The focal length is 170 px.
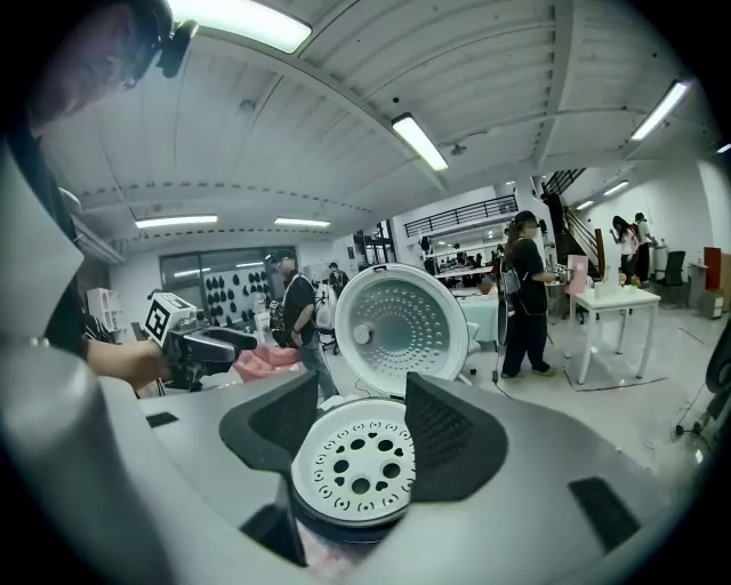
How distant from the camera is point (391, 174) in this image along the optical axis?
2592mm

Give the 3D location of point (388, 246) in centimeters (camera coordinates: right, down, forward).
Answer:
(61.3, -111.4, 432.2)

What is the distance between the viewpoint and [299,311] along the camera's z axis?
4.873ft

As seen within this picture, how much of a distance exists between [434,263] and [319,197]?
260.4cm

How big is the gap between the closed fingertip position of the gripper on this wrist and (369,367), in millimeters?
283

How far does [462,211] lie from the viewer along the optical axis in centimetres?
345.1

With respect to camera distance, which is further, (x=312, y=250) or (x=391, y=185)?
(x=312, y=250)

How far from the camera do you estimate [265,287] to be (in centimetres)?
415.9

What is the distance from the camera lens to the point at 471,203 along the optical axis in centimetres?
328.4

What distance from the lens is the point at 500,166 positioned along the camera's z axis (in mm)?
2338

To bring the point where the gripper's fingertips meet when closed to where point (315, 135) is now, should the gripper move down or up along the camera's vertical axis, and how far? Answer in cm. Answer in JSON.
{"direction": "up", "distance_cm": 176.6}

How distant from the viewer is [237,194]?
2159 mm

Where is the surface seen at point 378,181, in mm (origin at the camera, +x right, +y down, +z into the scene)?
(244, -1941, 2784)

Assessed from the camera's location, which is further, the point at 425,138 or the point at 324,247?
the point at 324,247

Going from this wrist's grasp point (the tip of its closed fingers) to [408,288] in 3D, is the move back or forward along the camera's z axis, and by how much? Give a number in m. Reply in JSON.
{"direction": "forward", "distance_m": 0.189}

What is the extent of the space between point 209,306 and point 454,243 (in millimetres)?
5526

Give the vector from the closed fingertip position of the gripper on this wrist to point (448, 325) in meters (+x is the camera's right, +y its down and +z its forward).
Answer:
(0.143, 0.005, 0.157)

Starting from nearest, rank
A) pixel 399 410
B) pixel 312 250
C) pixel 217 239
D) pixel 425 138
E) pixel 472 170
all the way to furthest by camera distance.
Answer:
pixel 399 410 < pixel 425 138 < pixel 472 170 < pixel 217 239 < pixel 312 250

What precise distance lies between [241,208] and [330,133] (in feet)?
7.17

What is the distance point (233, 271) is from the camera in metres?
3.65

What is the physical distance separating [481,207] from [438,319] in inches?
166.23

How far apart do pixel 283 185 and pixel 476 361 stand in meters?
3.71

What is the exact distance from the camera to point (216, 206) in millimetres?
2223

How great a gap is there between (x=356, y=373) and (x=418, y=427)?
318mm

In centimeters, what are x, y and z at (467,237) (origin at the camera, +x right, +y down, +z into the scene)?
(198.9, -101.9, 298.2)

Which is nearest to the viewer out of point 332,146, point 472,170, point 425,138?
point 425,138

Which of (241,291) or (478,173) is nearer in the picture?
(478,173)
